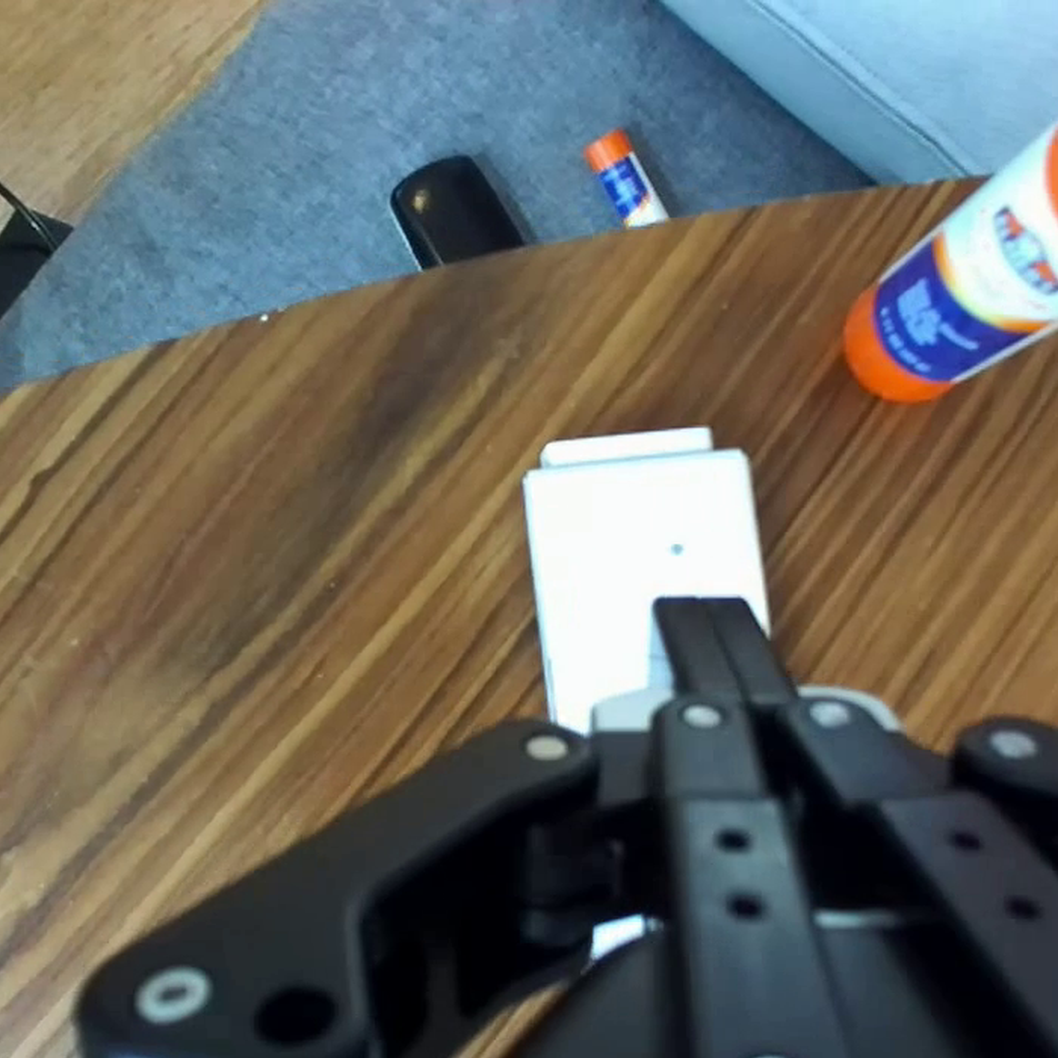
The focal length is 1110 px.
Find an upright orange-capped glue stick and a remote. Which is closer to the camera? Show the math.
Upright orange-capped glue stick: at (978, 286), depth ≈ 18.1 cm
Remote: at (631, 531), depth ≈ 21.0 cm
Compare the depths: 18.1 < 21.0
Closer to the camera: upright orange-capped glue stick
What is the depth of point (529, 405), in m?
0.229
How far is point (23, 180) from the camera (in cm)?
123.3
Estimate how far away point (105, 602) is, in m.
0.220
